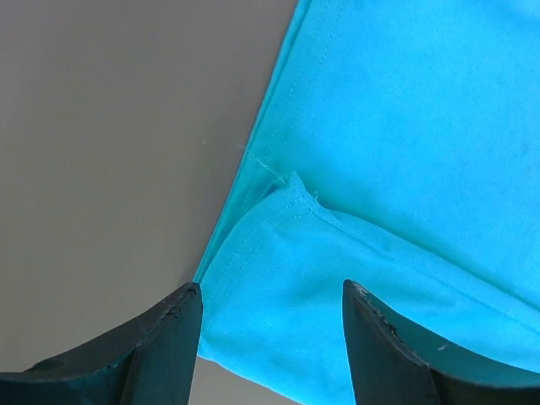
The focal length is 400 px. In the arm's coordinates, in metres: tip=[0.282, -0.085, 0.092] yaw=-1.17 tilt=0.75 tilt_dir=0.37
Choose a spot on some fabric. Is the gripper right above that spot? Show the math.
Fabric: pixel (414, 165)
Spot straight below the gripper: (268, 260)
Offset right in the image ≈ 0.079 m
Offset up in the image ≈ 0.051 m
Image right, in the arm's axes = (cos(yaw), sin(yaw)) = (cos(-1.17), sin(-1.17)) = (0.390, -0.921)
Image up, in the arm's axes = (-sin(yaw), cos(yaw)) = (0.921, 0.390)
Move = offset right × image right + offset up × image up = 0.079 × (0.390, -0.921) + 0.051 × (0.921, 0.390) = (0.078, -0.053) m
Target = tip + move = (0.282, -0.085) + (0.078, -0.053) = (0.360, -0.138) m
Length of the move = √(0.078² + (-0.053)²) = 0.094 m
Lined up (within 0.02 m)? 0.094 ≥ 0.02, so no
